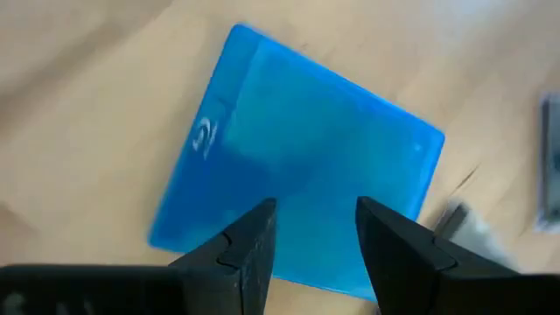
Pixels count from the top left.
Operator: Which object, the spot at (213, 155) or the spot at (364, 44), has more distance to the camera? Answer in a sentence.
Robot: I'd go with the spot at (364, 44).
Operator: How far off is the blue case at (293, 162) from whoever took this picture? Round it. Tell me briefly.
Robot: Looks like 19 cm.
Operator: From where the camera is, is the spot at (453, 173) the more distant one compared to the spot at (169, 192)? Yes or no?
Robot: Yes.
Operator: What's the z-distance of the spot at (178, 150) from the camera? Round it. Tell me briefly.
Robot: 17 cm or so.
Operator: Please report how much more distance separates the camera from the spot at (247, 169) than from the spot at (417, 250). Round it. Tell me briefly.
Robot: 11 cm more distance.
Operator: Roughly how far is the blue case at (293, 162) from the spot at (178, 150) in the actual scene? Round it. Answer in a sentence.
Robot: It's about 7 cm.
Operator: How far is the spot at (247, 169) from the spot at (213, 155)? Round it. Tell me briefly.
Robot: Just about 2 cm.
